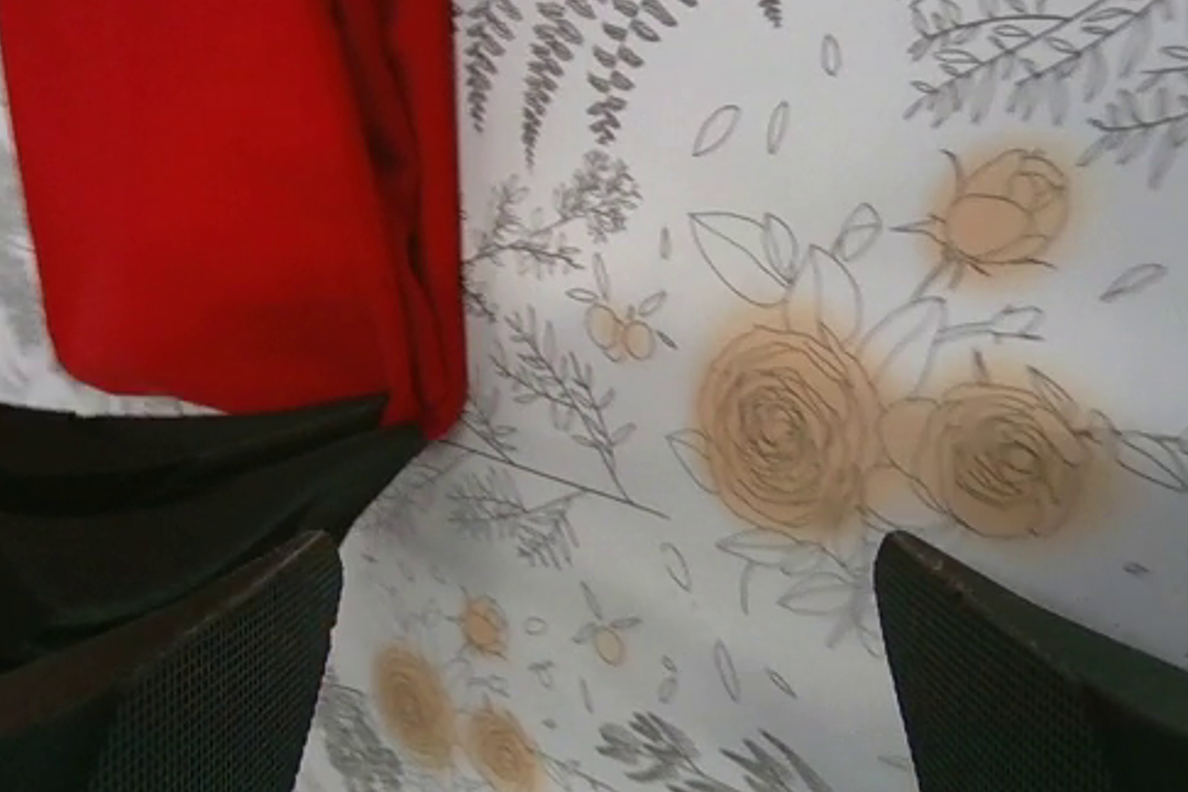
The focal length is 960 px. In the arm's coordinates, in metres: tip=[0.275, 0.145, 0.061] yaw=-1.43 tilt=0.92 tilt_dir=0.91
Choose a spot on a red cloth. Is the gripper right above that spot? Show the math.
Red cloth: at (226, 3)
Spot straight below the gripper: (782, 480)
Gap right in the picture ~ -0.144 m
Gap up in the picture ~ 0.097 m
Picture right, in the arm's axes = (cos(yaw), sin(yaw)) = (cos(-1.43), sin(-1.43)) = (0.140, -0.990)
Picture up, in the arm's axes = (-sin(yaw), cos(yaw)) = (0.990, 0.140)
Move = gap right * picture right + gap up * picture up = -0.144 * (0.140, -0.990) + 0.097 * (0.990, 0.140) = (0.076, 0.156) m
Target = tip + move = (0.275, 0.145) + (0.076, 0.156) = (0.351, 0.301) m
Distance to move = sqrt(0.076**2 + 0.156**2) = 0.174 m
Lined up (within 0.02 m)? 0.174 >= 0.02, so no
